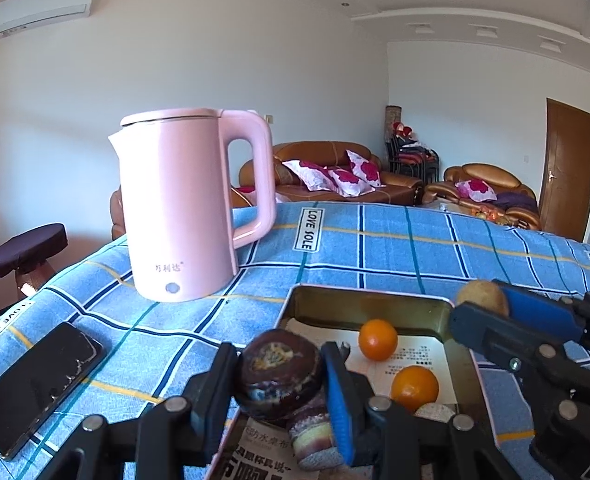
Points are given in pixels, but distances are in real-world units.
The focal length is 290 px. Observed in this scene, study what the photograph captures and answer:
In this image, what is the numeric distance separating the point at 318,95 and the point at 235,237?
323.1cm

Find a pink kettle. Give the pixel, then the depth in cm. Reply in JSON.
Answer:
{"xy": [189, 203], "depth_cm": 28.7}

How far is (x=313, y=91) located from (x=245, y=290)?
3229mm

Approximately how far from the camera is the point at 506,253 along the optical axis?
0.38 metres

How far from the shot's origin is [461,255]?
374mm

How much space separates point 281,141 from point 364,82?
1894mm

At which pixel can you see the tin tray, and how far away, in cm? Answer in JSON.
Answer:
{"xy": [379, 298], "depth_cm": 24.3}

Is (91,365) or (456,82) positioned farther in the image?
(456,82)

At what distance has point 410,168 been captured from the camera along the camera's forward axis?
369.2cm

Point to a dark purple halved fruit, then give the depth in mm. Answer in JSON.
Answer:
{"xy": [279, 370], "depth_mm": 95}

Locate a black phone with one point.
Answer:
(38, 386)

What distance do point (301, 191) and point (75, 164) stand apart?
1754 mm

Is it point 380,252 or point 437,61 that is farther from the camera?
point 437,61

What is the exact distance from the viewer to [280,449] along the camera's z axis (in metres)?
0.14

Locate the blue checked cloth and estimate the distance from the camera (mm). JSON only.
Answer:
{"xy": [425, 249], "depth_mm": 386}

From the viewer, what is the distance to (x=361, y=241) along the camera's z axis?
40.4cm

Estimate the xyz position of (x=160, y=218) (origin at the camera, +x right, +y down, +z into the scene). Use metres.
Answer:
(-0.143, -0.027, 0.279)

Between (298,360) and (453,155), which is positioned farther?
(453,155)

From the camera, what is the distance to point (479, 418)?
0.399 ft

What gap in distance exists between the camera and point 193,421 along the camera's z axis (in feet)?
0.21

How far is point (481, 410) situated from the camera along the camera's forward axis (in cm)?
12.2

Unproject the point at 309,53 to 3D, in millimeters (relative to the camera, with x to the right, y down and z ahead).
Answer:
(199, -2198, 2790)
